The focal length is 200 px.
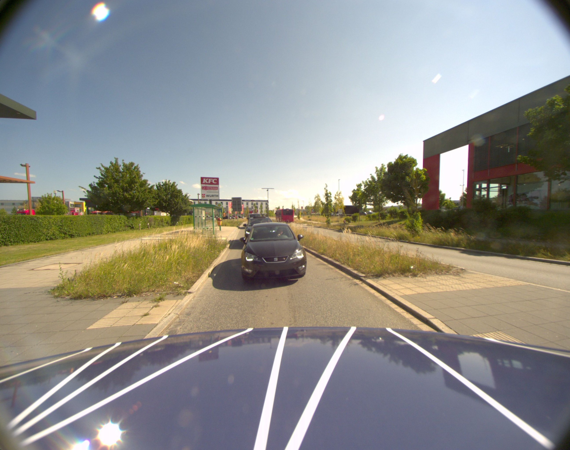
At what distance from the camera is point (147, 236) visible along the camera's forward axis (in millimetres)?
15187

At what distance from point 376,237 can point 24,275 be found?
58.9 feet

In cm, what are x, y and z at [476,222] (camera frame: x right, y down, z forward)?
(1575, -43, 1658)

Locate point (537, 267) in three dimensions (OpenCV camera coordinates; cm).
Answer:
(843, 136, 671)

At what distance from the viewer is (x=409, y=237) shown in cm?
1334

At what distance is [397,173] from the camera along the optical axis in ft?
74.6

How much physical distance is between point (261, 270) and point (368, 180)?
28360mm

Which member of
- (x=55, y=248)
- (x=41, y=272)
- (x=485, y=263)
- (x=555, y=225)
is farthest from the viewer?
(x=555, y=225)

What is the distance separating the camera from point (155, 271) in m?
5.13

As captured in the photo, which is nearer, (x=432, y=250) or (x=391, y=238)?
(x=432, y=250)

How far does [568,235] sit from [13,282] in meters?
23.6

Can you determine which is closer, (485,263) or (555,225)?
(485,263)

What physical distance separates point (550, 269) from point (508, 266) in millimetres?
1071

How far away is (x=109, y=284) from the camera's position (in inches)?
176

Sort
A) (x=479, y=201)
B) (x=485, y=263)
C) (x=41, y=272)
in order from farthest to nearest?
1. (x=479, y=201)
2. (x=485, y=263)
3. (x=41, y=272)

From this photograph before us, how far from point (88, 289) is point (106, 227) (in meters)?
15.3

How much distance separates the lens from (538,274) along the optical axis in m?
5.72

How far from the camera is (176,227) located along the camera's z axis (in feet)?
82.8

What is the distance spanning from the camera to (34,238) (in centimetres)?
1018

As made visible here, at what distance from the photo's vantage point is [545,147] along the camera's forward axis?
11048 mm

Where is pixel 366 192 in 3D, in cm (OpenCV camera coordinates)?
(1318, -580, 3305)

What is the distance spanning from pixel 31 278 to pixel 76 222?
970cm
